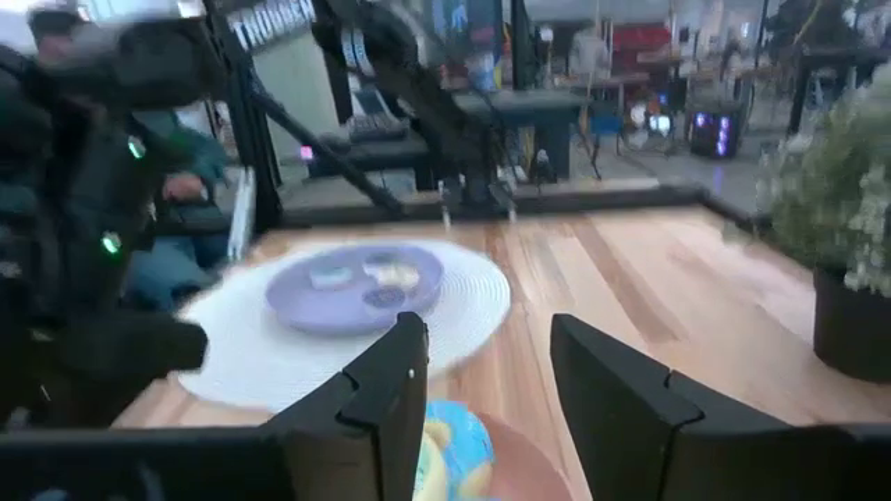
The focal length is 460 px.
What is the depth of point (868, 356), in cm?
32.4
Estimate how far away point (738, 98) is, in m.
3.403
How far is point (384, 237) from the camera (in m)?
0.696
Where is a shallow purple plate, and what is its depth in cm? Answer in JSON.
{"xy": [329, 299], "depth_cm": 50.2}
